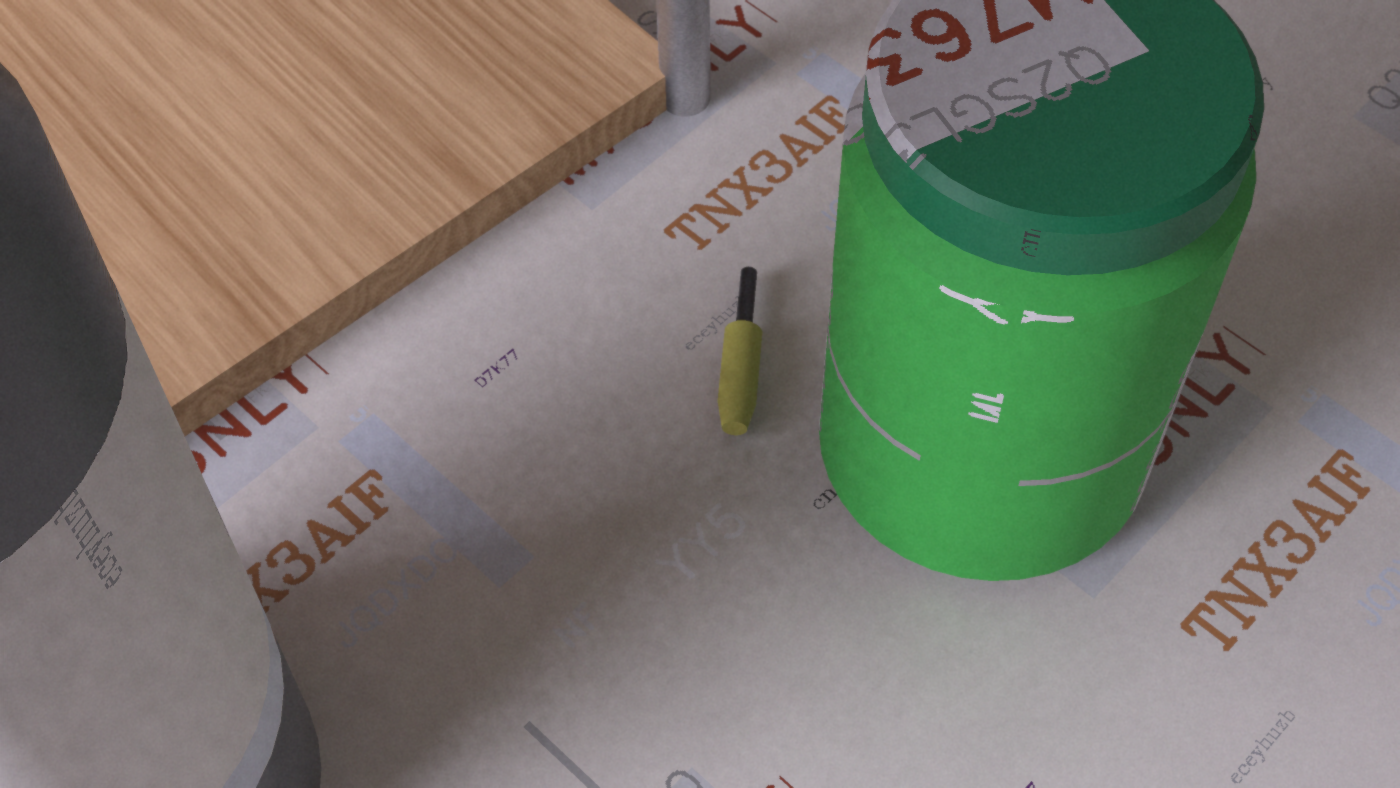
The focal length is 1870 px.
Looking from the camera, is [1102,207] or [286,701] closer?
[1102,207]

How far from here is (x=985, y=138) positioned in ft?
1.021

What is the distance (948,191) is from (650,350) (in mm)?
144

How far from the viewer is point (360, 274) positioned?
1.430 ft

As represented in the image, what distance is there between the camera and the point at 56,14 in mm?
482

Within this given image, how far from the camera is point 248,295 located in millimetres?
433

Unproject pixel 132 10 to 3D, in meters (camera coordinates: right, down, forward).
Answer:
(-0.147, -0.099, 0.483)

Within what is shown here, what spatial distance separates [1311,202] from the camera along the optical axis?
0.461 m

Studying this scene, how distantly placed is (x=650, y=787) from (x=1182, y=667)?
11.5cm

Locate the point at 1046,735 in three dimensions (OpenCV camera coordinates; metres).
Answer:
(0.071, 0.070, 0.386)

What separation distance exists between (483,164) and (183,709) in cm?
18.9

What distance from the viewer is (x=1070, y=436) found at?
350 mm

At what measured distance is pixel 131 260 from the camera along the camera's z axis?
0.439 metres

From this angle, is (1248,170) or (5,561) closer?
(5,561)

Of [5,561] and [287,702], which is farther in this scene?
[287,702]

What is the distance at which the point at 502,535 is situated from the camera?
412mm

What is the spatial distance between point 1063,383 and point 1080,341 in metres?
0.013
